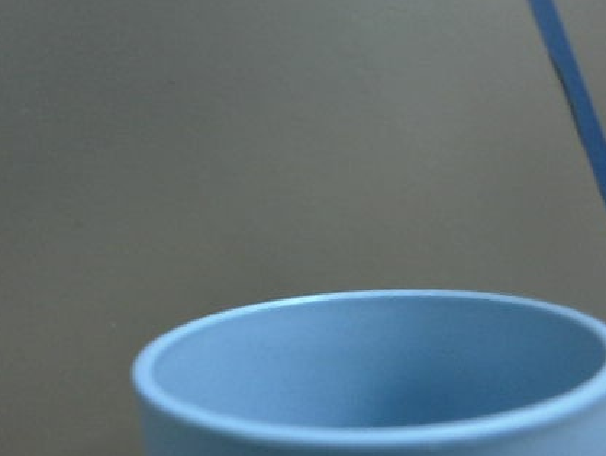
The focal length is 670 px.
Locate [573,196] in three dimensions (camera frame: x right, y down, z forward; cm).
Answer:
(10.3, -1.2, 25.5)

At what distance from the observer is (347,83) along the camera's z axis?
231 mm

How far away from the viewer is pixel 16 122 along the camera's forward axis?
7.88 inches

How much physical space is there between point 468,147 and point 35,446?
173mm

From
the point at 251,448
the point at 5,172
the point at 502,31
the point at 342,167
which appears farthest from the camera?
the point at 502,31

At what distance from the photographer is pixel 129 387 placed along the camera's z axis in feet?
0.673

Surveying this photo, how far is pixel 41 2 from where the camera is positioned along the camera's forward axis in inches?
8.03

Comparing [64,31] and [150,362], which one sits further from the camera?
[64,31]

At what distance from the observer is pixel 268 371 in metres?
0.151

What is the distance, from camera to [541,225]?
25.0 cm

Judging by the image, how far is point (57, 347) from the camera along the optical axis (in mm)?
200

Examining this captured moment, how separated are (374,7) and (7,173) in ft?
0.430

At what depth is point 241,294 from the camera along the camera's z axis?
8.53 inches

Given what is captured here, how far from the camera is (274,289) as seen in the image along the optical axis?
220 mm

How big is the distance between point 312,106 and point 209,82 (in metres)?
0.035

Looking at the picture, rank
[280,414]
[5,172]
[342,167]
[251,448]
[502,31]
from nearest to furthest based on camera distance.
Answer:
[251,448], [280,414], [5,172], [342,167], [502,31]

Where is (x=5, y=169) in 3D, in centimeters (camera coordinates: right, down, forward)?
(-8.7, -1.7, 19.9)

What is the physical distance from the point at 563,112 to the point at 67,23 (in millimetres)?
177

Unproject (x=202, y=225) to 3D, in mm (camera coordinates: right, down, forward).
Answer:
(-32, -1, 214)

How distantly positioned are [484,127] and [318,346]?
127 mm

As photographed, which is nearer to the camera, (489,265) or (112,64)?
(112,64)

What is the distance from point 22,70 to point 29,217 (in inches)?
1.70

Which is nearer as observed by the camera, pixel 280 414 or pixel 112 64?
pixel 280 414
